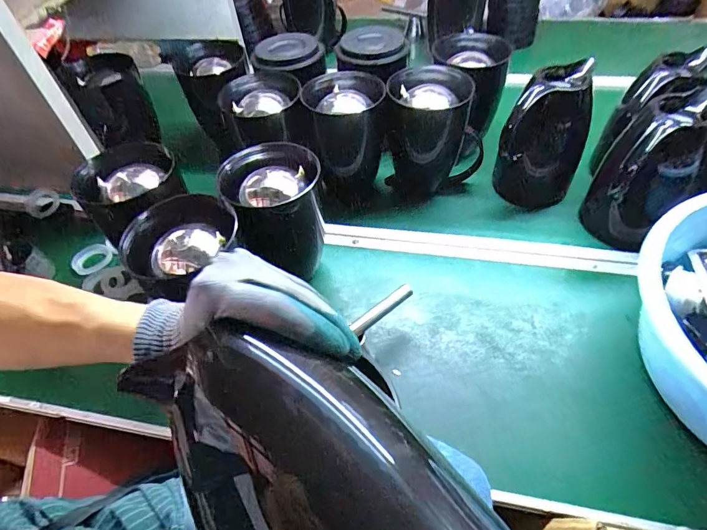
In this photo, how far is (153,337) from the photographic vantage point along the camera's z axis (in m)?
0.293

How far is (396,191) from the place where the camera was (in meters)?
0.795

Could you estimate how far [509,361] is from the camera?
1.795ft

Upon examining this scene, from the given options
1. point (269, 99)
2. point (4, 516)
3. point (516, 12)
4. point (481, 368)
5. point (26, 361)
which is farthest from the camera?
point (516, 12)

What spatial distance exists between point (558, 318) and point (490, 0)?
86.3 centimetres

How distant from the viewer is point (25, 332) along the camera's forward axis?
11.85 inches

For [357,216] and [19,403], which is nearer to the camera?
[19,403]

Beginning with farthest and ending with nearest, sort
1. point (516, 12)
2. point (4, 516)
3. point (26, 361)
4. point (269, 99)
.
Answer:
point (516, 12) → point (269, 99) → point (4, 516) → point (26, 361)

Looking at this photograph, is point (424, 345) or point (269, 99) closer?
point (424, 345)

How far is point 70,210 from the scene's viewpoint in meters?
0.796

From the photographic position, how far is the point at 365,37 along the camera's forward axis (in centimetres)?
77.0

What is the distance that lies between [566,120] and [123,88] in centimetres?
77.4

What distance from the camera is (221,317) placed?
0.796 feet

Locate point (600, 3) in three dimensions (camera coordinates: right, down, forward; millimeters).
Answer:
(882, -934, 1502)

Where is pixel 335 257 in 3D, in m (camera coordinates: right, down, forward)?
(-0.028, -0.012, 0.675)

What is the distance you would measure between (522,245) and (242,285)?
55.1cm

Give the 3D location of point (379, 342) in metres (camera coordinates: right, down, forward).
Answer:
(0.037, 0.107, 0.582)

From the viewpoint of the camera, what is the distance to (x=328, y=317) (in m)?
0.249

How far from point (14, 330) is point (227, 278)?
0.178 meters

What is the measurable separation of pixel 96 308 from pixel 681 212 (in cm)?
62.7

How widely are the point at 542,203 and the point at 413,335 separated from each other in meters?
0.359

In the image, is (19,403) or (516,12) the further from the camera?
(516,12)

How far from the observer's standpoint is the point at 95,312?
1.020 ft
